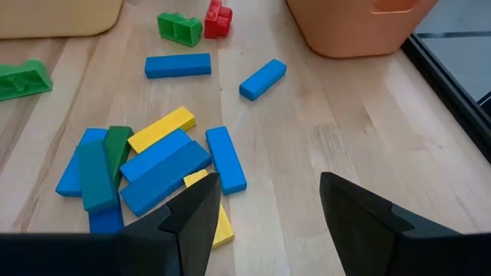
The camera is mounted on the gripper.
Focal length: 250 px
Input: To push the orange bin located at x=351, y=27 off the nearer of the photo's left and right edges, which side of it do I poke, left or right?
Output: left
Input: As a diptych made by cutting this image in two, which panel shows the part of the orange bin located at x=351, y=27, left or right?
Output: right
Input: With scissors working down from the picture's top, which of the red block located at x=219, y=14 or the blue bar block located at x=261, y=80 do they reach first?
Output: the red block
